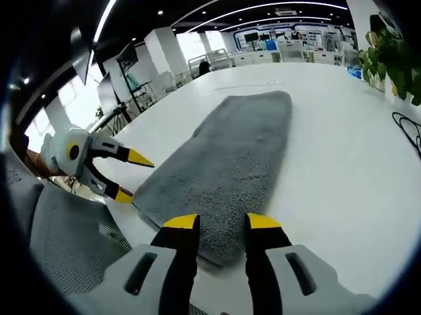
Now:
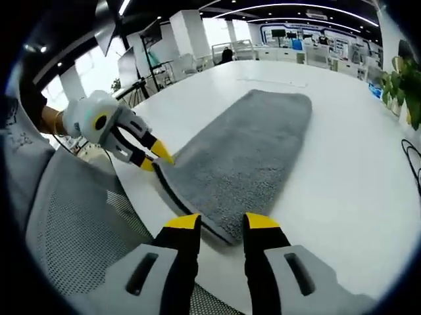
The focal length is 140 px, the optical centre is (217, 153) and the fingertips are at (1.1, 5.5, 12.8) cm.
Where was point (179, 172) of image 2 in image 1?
[159, 195]
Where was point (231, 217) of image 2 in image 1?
[214, 236]
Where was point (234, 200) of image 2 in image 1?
[216, 218]
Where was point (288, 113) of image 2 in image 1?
[267, 113]
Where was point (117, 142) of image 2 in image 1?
[92, 176]
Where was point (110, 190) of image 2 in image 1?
[100, 221]
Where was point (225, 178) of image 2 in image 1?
[204, 195]
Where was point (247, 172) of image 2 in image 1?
[228, 185]
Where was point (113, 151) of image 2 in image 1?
[89, 185]
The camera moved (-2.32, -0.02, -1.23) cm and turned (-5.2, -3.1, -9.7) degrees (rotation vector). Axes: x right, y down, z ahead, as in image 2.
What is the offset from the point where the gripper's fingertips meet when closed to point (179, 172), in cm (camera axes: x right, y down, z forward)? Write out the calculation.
Match in image 1: (159, 195)
Lens distortion: too large to triangulate
Depth by eye ≈ 20.4 cm
Right of the camera ≈ -5.7 cm
Down from the camera ≈ 2.8 cm
Offset = (right, down, depth) - fingertips = (-5.7, 2.8, 20.4) - (1.1, 5.5, 12.8) = (-6.8, -2.7, 7.6) cm
Between the fingers? no
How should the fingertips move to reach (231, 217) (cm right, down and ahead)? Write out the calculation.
Match in image 1: (214, 236)
Lens distortion: too large to triangulate
Depth by eye ≈ 13.6 cm
Right of the camera ≈ 1.5 cm
Down from the camera ≈ 6.7 cm
Offset = (right, down, depth) - fingertips = (1.5, 6.7, 13.6) - (1.1, 5.5, 12.8) = (0.4, 1.2, 0.8) cm
Between the fingers? maybe
